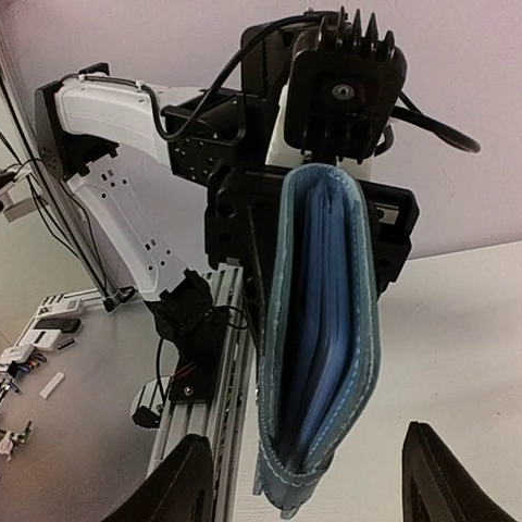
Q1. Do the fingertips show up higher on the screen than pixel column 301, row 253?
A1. no

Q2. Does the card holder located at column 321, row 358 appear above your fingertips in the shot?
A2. yes

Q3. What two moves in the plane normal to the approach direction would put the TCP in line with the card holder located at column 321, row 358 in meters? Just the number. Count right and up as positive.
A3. +0.006, +0.031

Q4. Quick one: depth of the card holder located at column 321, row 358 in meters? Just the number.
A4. 0.085

